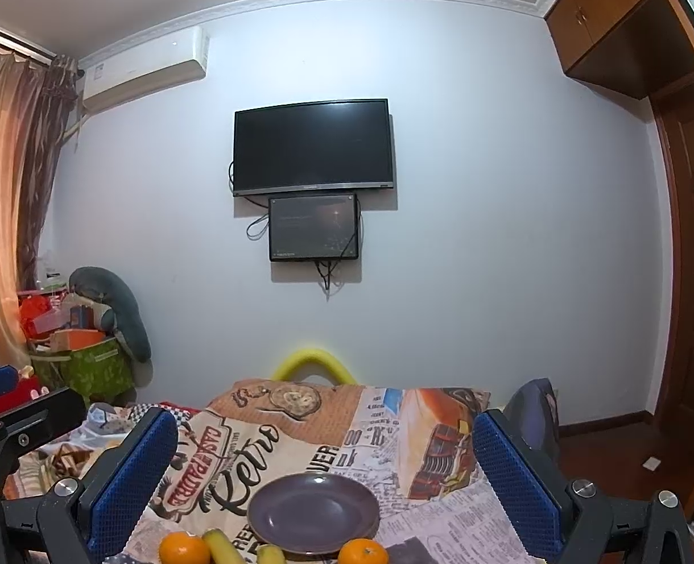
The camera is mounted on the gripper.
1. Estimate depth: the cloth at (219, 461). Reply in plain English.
I'd say 58 centimetres.
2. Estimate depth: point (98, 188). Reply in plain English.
I'd say 164 centimetres.
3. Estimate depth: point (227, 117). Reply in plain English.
I'd say 158 centimetres.
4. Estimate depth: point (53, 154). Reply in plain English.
I'd say 152 centimetres.
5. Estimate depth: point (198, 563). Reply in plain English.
I'd say 29 centimetres.
